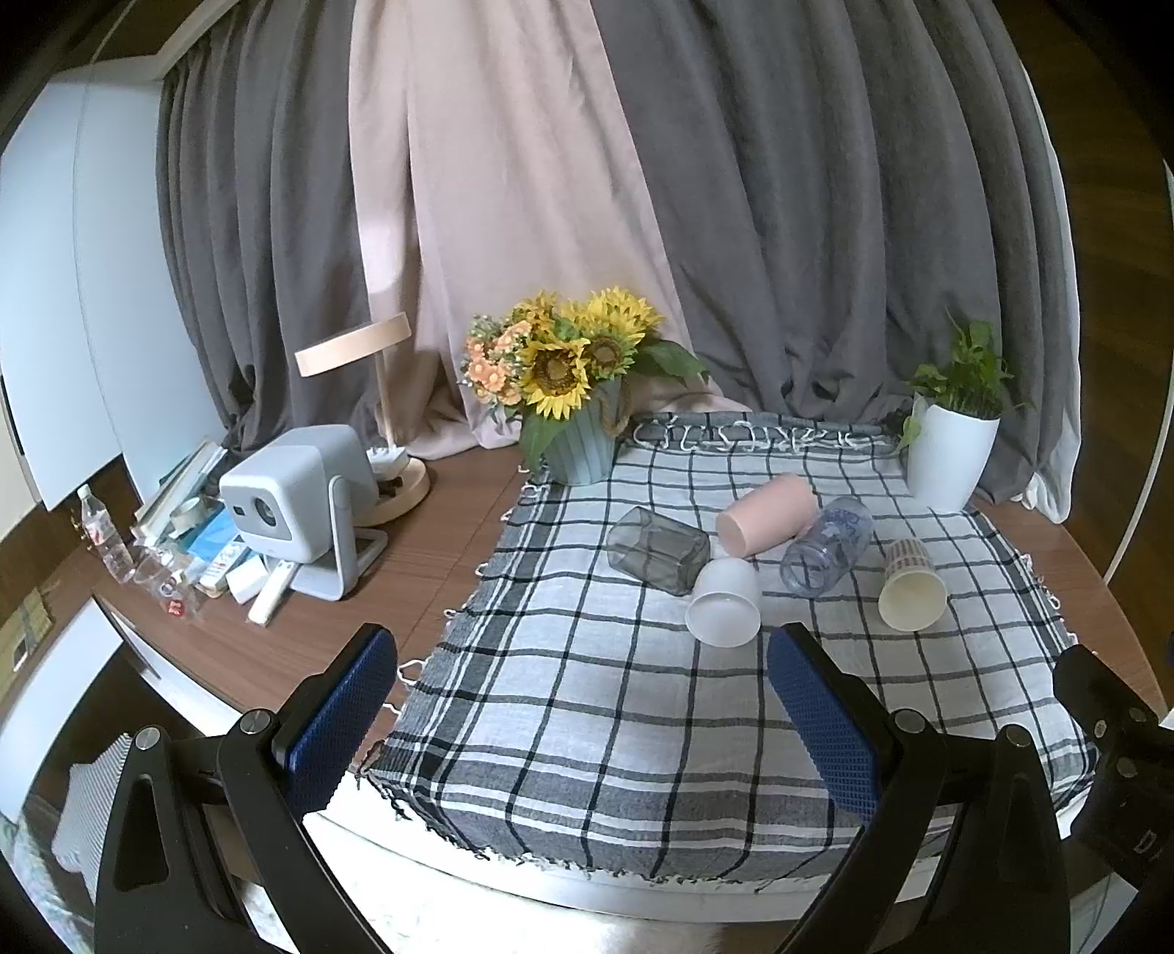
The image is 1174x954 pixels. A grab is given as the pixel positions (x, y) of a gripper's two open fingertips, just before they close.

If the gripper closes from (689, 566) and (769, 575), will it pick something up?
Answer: No

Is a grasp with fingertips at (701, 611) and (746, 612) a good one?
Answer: No

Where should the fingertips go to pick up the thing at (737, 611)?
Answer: [[682, 594], [768, 602]]

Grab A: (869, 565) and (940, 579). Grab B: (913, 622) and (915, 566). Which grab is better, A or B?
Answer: A

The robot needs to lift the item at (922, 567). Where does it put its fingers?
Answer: [[877, 581], [950, 602]]

